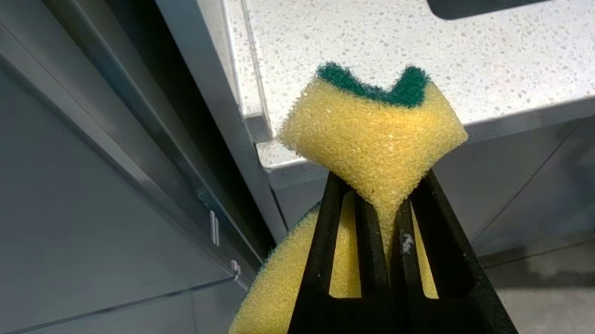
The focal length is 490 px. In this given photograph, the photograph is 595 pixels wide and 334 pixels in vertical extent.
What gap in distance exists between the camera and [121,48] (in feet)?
0.762

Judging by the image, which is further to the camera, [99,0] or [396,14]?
[396,14]

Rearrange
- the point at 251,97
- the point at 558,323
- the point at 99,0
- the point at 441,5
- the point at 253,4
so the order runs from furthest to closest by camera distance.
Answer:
1. the point at 558,323
2. the point at 441,5
3. the point at 253,4
4. the point at 251,97
5. the point at 99,0

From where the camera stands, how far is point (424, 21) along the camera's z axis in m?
0.402

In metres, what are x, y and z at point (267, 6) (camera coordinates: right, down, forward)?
(-0.024, -0.137, 0.422)

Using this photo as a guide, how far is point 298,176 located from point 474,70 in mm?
165

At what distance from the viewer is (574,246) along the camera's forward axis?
1.153m

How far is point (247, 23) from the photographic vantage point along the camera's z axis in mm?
398

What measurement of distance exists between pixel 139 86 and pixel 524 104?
0.277 metres

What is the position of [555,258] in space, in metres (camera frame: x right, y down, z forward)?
(0.633, 0.225, 1.148)

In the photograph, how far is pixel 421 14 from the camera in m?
0.405

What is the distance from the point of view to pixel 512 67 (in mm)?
377

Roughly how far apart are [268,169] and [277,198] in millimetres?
77

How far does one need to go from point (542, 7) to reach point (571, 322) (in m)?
0.953

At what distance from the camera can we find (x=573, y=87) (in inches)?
14.34

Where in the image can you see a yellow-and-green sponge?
(375, 138)

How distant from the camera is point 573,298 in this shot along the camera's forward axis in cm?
110.6

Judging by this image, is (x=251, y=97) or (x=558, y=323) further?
(x=558, y=323)
